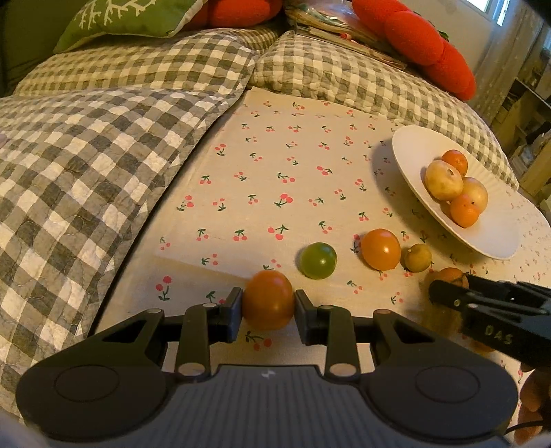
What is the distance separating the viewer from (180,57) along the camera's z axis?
0.27 metres

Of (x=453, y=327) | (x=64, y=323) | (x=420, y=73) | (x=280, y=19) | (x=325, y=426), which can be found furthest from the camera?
(x=280, y=19)

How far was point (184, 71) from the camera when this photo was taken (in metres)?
0.27

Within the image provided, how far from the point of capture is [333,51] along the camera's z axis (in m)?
0.34

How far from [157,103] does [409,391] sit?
27.3 centimetres

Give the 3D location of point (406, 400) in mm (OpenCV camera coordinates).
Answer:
(32, 38, 44)

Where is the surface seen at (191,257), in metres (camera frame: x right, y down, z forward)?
(-0.057, 0.016, 0.187)

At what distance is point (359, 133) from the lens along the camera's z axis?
0.31 m

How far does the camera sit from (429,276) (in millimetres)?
206

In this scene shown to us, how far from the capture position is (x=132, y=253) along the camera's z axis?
0.18 meters

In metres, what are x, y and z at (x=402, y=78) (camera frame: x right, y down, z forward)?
(0.244, -0.285, 0.351)

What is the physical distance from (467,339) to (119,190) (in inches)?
12.81

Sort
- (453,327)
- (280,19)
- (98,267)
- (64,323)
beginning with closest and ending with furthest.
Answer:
(64,323) < (98,267) < (453,327) < (280,19)

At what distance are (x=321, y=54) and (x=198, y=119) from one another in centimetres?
25.1

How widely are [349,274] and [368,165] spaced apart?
0.500ft

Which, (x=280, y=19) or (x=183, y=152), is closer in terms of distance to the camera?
(x=183, y=152)

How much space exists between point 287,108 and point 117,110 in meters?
0.23

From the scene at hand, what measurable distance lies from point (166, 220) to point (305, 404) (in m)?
0.19

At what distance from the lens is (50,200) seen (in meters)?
0.13

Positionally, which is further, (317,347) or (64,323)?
(317,347)

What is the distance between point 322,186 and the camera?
0.25 meters

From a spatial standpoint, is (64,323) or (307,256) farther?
(307,256)

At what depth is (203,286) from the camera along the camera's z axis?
0.576 ft
